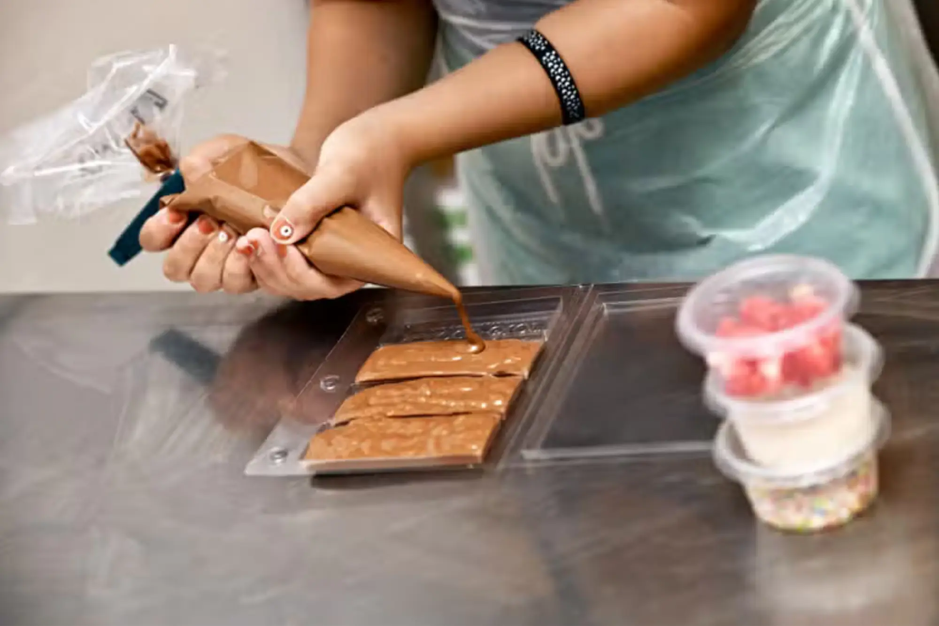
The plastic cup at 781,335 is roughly 78 mm across.
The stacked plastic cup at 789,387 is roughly 77 mm across.
